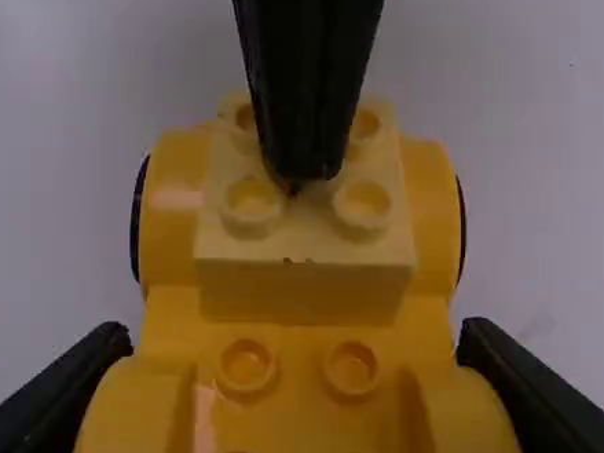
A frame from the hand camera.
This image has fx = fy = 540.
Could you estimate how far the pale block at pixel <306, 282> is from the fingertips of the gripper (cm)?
2.6 cm.
